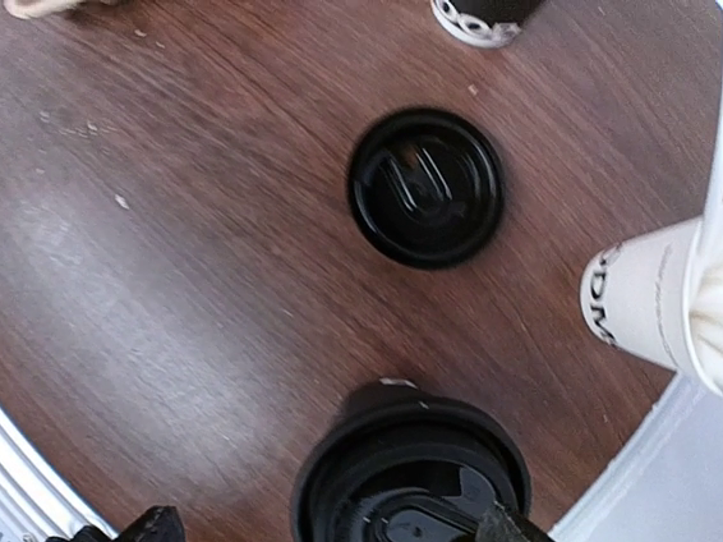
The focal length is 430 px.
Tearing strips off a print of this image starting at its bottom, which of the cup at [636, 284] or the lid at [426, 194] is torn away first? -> The cup.
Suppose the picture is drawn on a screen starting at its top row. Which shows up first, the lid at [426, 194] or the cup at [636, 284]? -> The lid.
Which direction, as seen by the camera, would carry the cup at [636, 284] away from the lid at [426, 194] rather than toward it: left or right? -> Right.
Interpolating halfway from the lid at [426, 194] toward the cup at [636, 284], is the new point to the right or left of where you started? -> Right.
